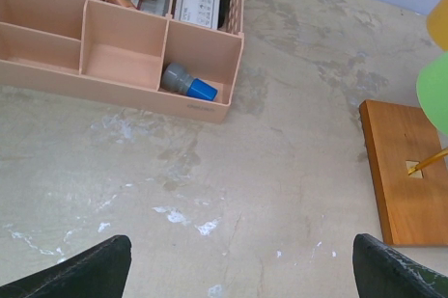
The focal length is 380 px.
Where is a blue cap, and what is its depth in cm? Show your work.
Position in the image: (200, 90)
Endpoints: (190, 86), (214, 98)
Apparent size = sqrt((214 - 190)^2 + (98 - 86)^2) = 27 px
True size: about 3.2 cm
Depth = focal length * true size / apparent size = 380 * 3.2 / 27 = 45.0 cm
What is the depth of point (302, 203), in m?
0.47
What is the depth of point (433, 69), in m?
0.33
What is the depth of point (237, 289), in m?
0.40
